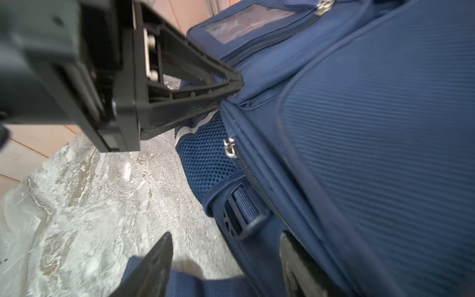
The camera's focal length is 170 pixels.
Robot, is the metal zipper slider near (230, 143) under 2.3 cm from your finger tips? no
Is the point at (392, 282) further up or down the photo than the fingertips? down
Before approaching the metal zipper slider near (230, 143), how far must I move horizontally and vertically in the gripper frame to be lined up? right: 0.4 cm and up: 3.8 cm
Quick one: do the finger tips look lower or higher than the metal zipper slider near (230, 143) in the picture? lower
